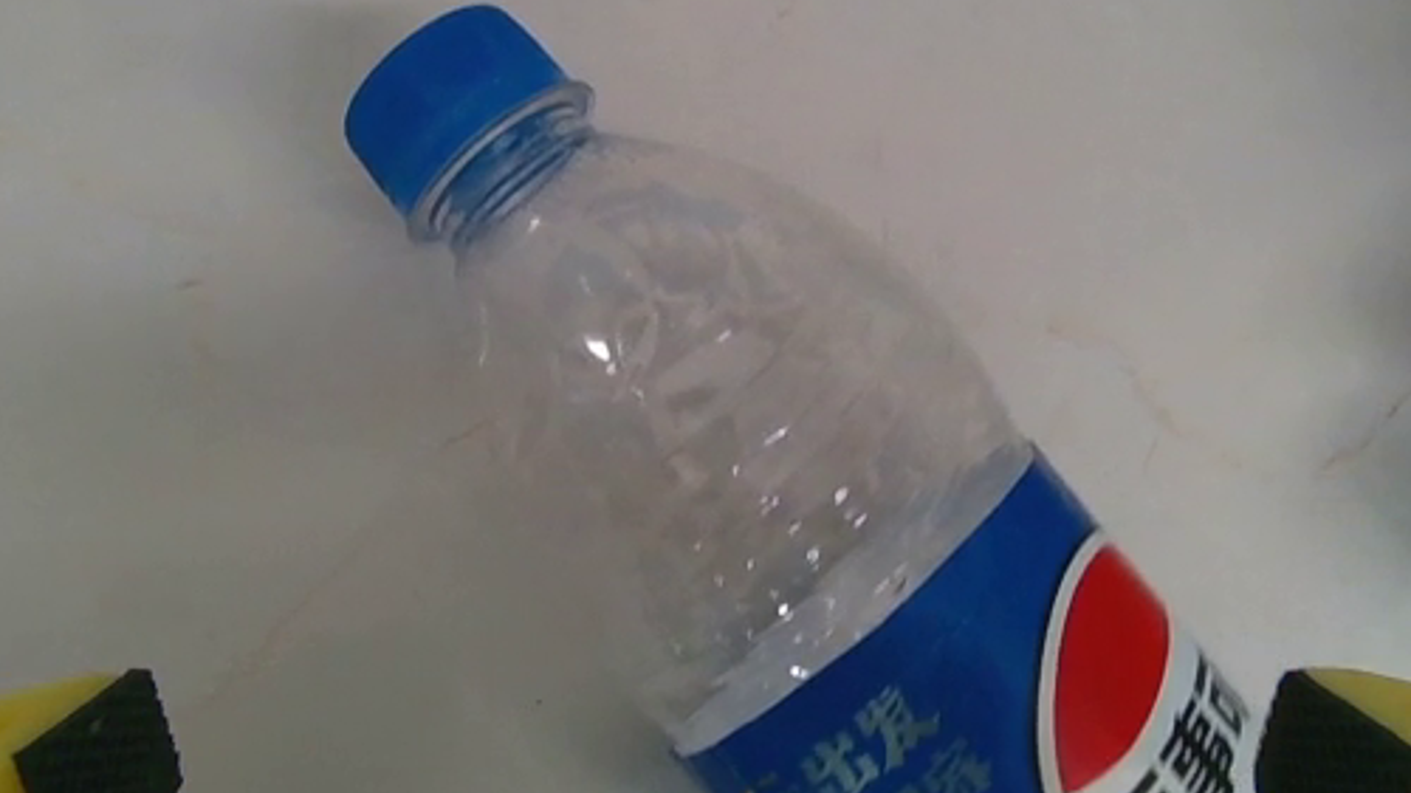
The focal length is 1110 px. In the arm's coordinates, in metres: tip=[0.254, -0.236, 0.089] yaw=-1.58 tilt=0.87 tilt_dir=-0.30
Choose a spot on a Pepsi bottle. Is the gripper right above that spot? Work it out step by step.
Pepsi bottle: at (831, 515)
Going straight down, the gripper lands at: (548, 736)
Offset right in the picture ≈ 0.023 m
Offset up in the picture ≈ 0.024 m
Picture right, in the arm's axes = (cos(yaw), sin(yaw)) = (cos(-1.58), sin(-1.58)) = (-0.009, -1.000)
Picture up, in the arm's axes = (-sin(yaw), cos(yaw)) = (1.000, -0.009)
Move = offset right · picture right + offset up · picture up = 0.023 · (-0.009, -1.000) + 0.024 · (1.000, -0.009) = (0.024, -0.023) m
Goal = tip + move = (0.254, -0.236) + (0.024, -0.023) = (0.278, -0.259) m
Length of the move = √(0.024² + (-0.023)²) = 0.033 m
Lined up (within 0.02 m)? 0.033 ≥ 0.02, so no
